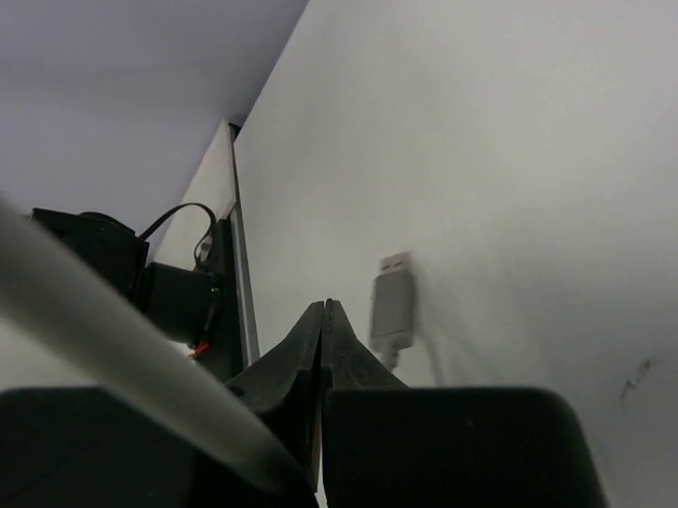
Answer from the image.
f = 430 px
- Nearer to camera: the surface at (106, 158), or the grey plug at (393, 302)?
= grey plug at (393, 302)
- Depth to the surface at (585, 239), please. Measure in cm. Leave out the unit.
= 12.5
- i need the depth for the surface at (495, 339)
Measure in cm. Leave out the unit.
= 14.1
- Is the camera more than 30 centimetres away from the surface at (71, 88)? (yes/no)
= Yes
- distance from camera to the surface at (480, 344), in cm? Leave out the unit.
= 14.5
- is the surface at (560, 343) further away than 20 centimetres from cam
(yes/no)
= No
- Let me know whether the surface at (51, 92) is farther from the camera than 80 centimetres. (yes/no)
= No
